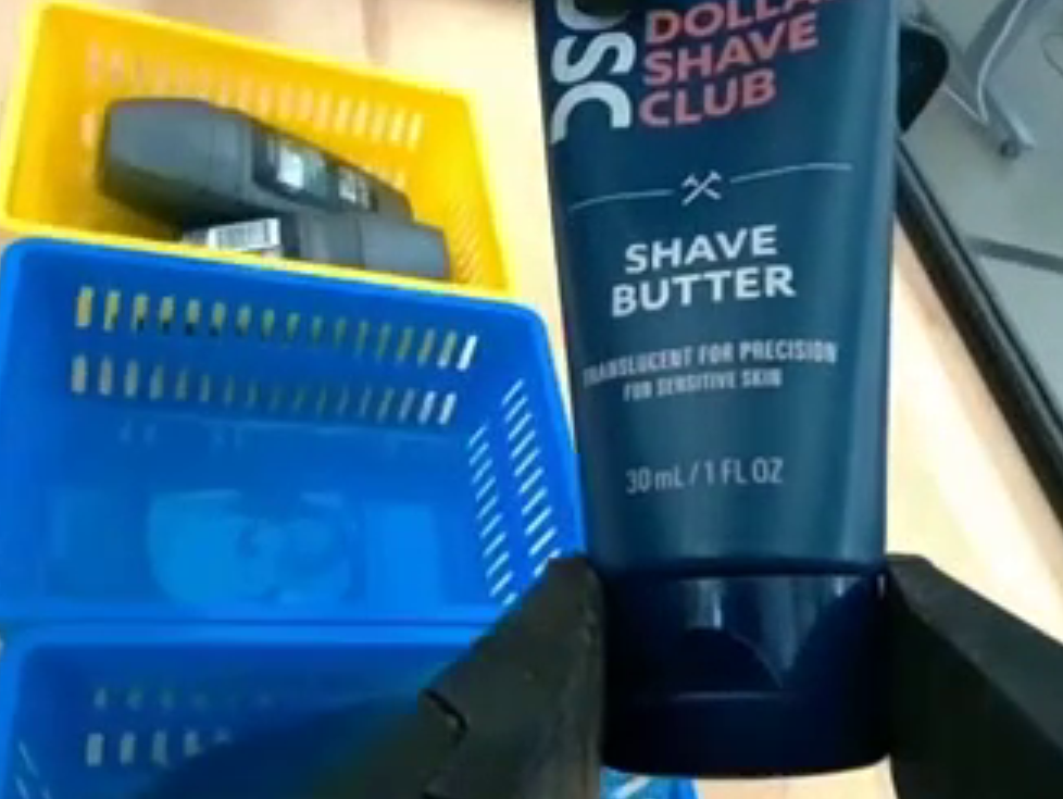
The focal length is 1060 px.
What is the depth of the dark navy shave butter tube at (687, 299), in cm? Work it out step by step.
Real size ≈ 3.2 cm
Edges: (565, 296), (888, 304)
Apparent size = √((888 − 565)² + (304 − 296)²) = 323 px
Distance from the camera = focal length × real size / apparent size = 1060 × 3.2 / 323 = 10.5 cm
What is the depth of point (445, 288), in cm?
32.7
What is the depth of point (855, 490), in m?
0.097
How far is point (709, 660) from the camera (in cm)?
9.4
